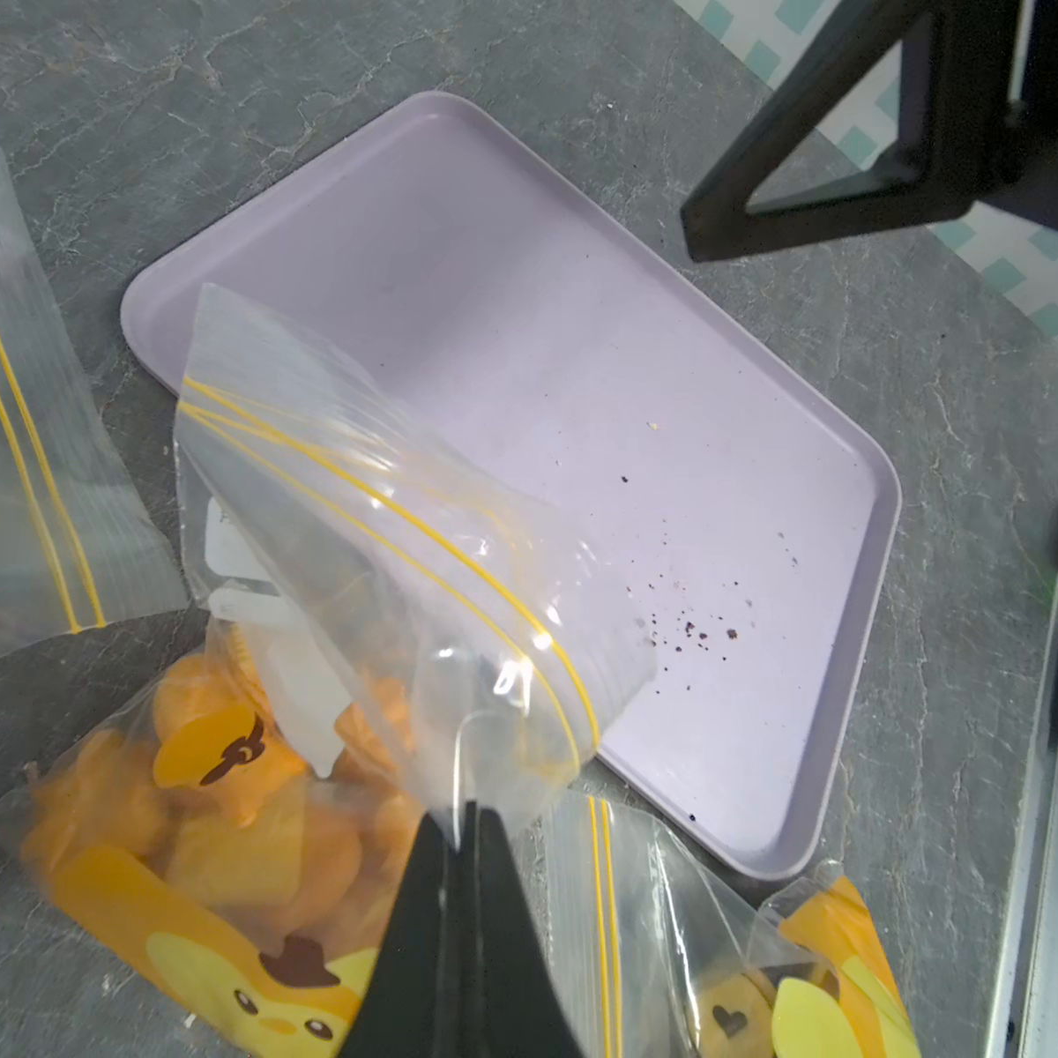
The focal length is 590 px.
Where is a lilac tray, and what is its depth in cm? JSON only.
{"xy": [510, 314], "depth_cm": 33.5}
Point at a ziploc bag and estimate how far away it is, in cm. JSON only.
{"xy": [681, 972], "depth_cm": 19.3}
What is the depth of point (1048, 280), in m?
0.536
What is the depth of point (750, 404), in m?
0.367
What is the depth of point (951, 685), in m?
0.335
